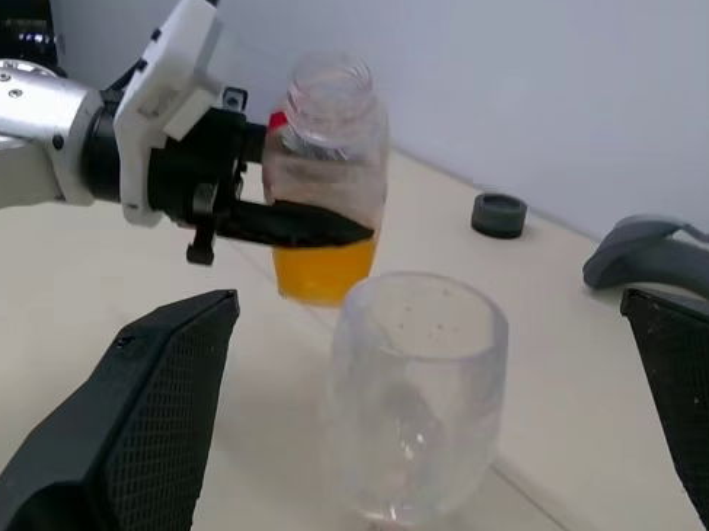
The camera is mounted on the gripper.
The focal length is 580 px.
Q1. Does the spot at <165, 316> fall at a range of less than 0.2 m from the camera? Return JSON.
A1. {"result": true}

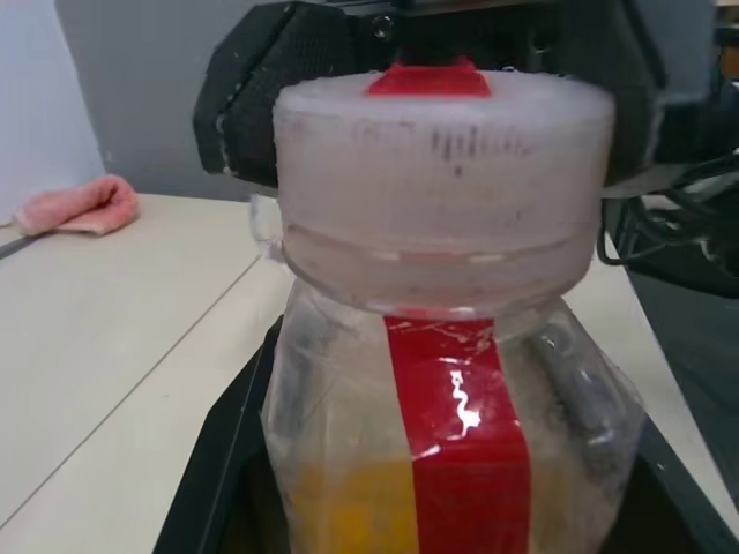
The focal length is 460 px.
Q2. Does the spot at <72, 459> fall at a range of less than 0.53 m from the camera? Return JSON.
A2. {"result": true}

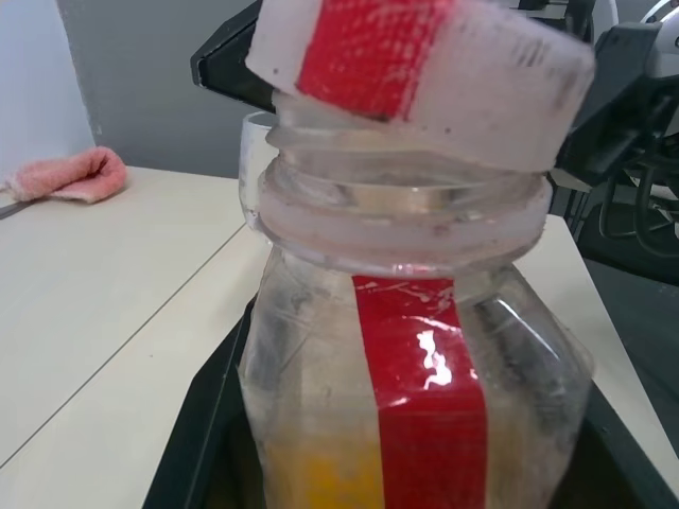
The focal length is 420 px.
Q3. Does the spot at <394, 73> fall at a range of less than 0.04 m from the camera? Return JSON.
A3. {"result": false}

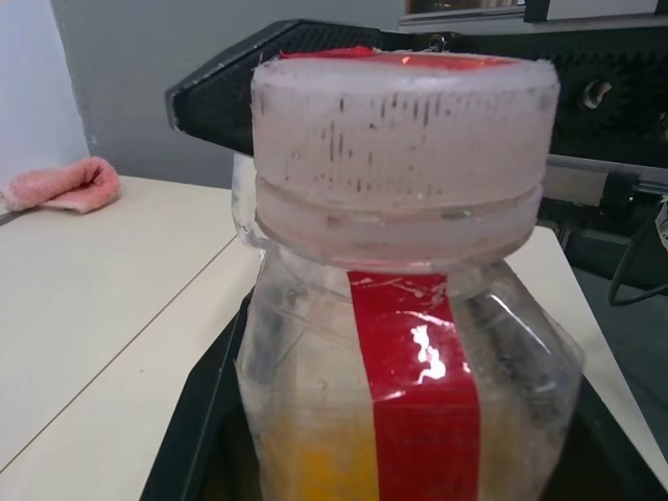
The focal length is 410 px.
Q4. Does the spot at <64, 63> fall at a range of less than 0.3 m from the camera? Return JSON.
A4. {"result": false}

